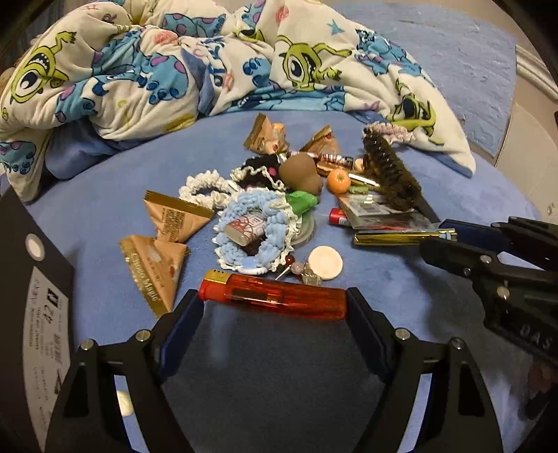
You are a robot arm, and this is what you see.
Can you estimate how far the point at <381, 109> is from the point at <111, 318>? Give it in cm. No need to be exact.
~46 centimeters
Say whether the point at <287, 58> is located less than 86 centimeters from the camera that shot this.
yep
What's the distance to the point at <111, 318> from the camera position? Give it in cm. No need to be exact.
Approximately 12 centimeters.
